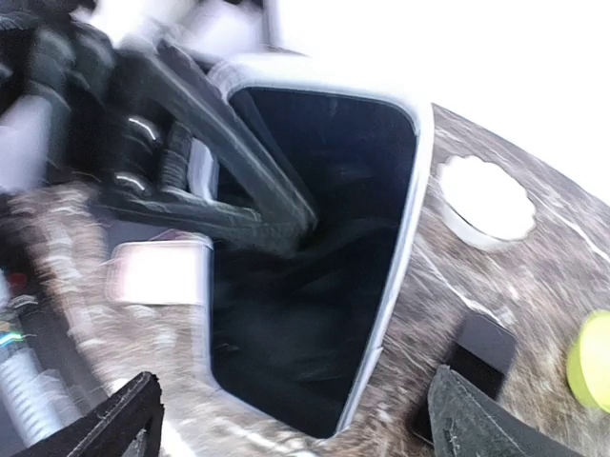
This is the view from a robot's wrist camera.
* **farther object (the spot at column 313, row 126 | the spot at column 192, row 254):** The spot at column 192, row 254.
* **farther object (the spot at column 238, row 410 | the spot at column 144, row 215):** The spot at column 238, row 410.
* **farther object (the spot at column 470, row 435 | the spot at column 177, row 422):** The spot at column 177, row 422.
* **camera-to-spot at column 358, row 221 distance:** 10 centimetres.
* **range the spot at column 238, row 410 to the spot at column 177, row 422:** 6 centimetres.
